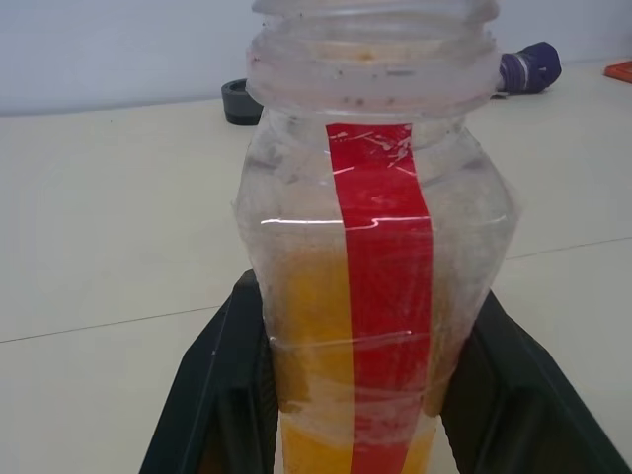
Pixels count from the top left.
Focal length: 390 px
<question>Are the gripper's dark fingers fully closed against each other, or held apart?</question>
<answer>Held apart</answer>
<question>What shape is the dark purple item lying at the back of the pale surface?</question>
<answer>Roughly cylindrical</answer>
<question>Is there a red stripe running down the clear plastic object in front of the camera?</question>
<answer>Yes, there is.</answer>
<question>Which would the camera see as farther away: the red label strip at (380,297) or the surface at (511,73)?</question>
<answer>the surface at (511,73)</answer>
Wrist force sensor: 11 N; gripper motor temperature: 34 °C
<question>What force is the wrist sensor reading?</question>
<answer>The wrist force sensor reads 11 N.</answer>
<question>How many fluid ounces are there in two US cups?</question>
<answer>Two US cups hold 16 US fluid ounces.</answer>
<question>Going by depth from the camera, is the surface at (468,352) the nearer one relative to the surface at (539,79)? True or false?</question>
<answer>true</answer>
